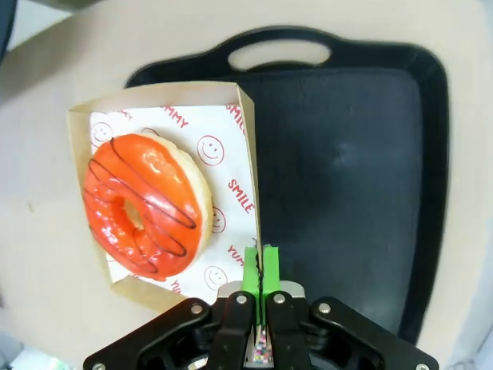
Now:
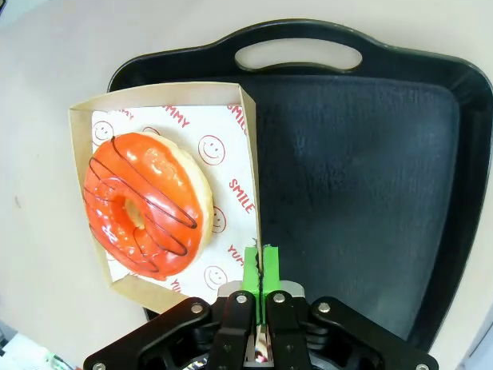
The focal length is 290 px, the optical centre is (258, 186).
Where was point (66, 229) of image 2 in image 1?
[79, 227]
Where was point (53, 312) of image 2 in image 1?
[63, 315]
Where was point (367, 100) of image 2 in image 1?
[339, 87]
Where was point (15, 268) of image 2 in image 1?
[25, 275]
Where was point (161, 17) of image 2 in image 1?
[164, 31]
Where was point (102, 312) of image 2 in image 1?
[113, 307]
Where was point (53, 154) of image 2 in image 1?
[66, 156]
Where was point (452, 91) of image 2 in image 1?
[412, 73]
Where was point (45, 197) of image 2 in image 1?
[58, 198]
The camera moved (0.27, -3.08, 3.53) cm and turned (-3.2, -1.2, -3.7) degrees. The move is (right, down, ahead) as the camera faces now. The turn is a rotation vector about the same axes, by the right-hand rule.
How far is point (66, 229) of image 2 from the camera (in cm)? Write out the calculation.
Same point in image 1: (79, 227)
Lens distortion: too large to triangulate
Estimated depth ~ 28.0 cm
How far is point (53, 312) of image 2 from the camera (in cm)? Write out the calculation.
Same point in image 1: (63, 315)
Lens distortion: too large to triangulate
Estimated depth ~ 35.2 cm
